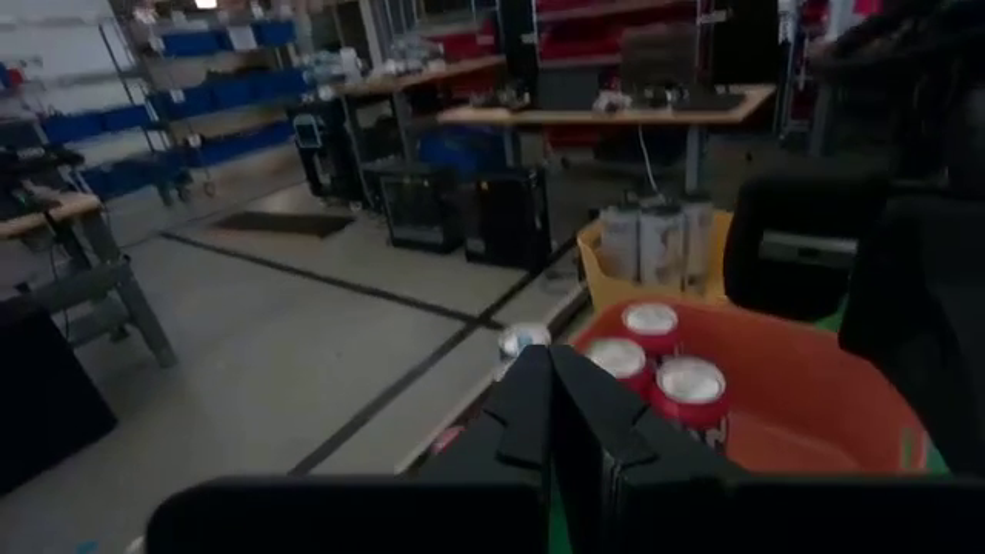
**Considering the gripper fingers open to 7.4 cm, is the red soda can at (648,317) too wide to fit between them?**
no

**Which way along the image's horizontal axis does the red soda can at (648,317) need to go to meet the orange bin at (822,420)? Reply with left or right.**
right

**For the orange bin at (822,420) to reach the red soda can at (648,317), which vertical direction in the image does it need to move?**
up

